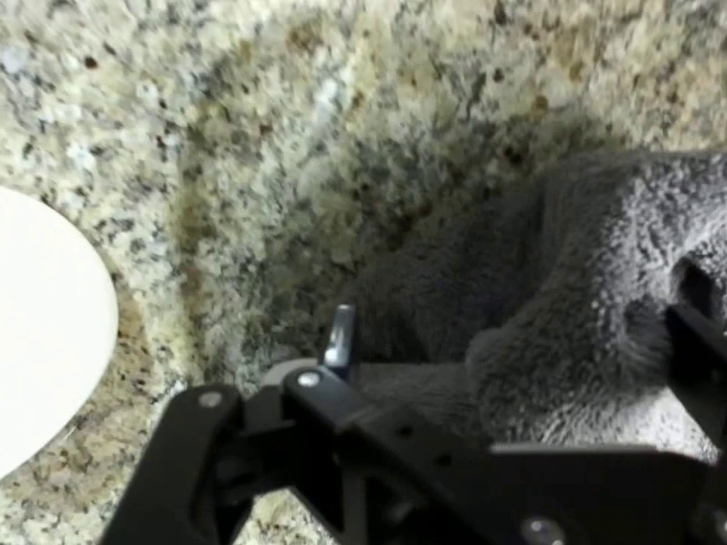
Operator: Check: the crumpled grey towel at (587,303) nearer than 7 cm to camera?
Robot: no
